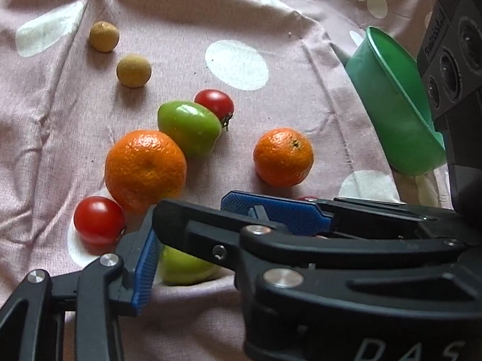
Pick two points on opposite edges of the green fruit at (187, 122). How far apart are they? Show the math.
Actual size ≈ 4.1 cm
Edges: (167, 102), (213, 148)
Size in pixels = sqrt((213 - 167)^2 + (148 - 102)^2) = 65 px
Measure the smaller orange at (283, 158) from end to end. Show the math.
Actual size ≈ 4.0 cm
Edges: (277, 128), (289, 186)
Size in pixels = sqrt((289 - 277)^2 + (186 - 128)^2) = 59 px
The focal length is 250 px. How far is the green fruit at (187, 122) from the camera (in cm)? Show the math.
Distance from the camera = focal length * actual size / size in pixels = 250 * 4.1 / 65 = 15.8 cm
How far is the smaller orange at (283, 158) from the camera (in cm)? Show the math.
Distance from the camera = focal length * actual size / size in pixels = 250 * 4.0 / 59 = 16.9 cm
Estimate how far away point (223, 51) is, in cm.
24.1
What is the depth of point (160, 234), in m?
0.092
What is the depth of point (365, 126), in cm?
21.4
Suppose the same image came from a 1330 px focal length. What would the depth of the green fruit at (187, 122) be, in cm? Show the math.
Distance from the camera = focal length * actual size / size in pixels = 1330 * 4.1 / 65 = 83.9 cm
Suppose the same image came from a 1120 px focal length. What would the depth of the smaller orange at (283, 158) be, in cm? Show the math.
Distance from the camera = focal length * actual size / size in pixels = 1120 * 4.0 / 59 = 75.9 cm
